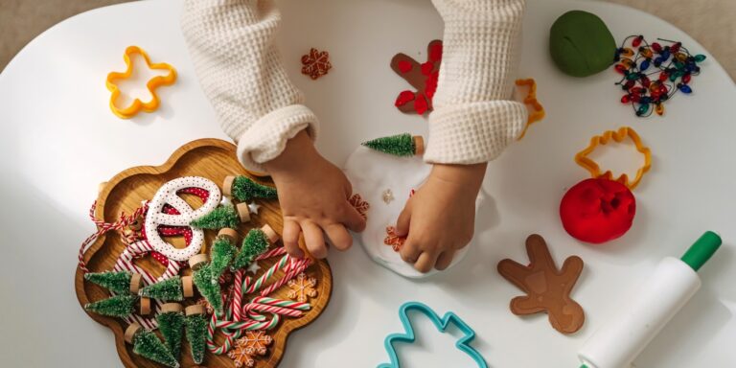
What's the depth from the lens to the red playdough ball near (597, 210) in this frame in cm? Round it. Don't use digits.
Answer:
eighty-one centimetres
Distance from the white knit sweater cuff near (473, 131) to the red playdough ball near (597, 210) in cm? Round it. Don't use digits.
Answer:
fourteen centimetres
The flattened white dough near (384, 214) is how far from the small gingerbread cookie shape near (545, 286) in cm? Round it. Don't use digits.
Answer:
fifteen centimetres
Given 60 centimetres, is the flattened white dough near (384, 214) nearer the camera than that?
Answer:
no
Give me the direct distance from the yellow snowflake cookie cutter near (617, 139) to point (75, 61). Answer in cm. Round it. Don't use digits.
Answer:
forty-nine centimetres
